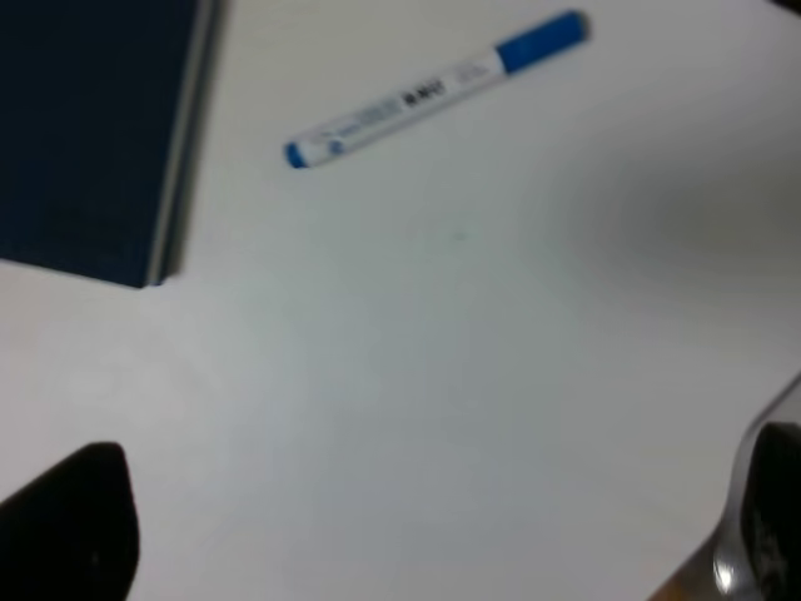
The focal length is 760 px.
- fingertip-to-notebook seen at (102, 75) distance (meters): 0.306
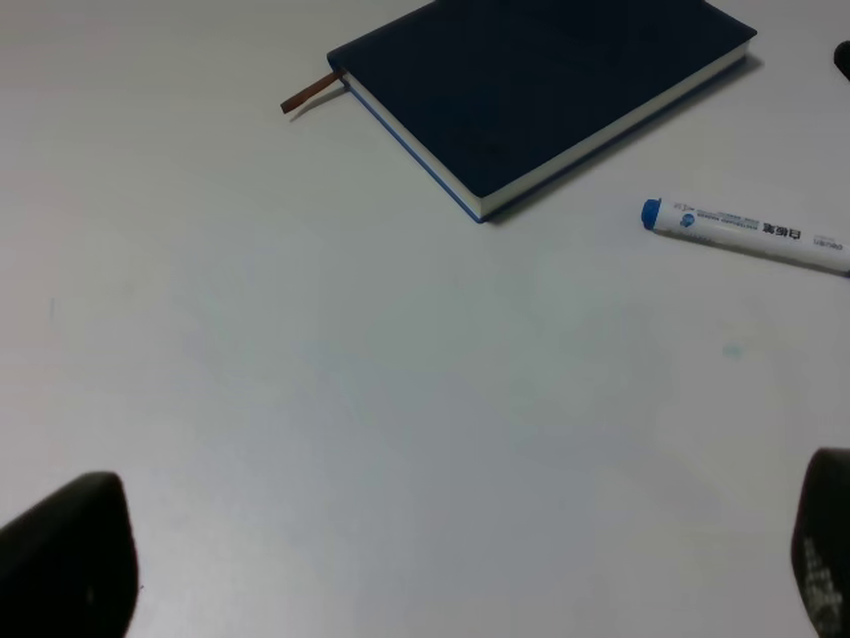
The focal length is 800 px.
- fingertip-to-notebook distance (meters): 0.389
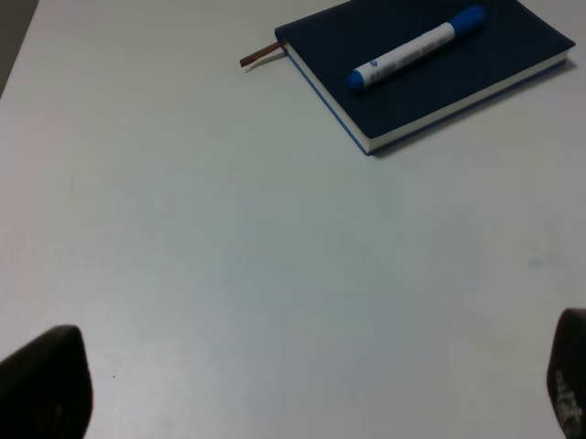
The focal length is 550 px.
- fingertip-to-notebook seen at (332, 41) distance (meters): 0.413
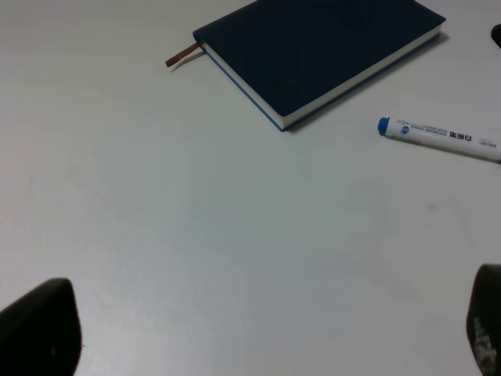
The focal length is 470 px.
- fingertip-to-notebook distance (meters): 0.390
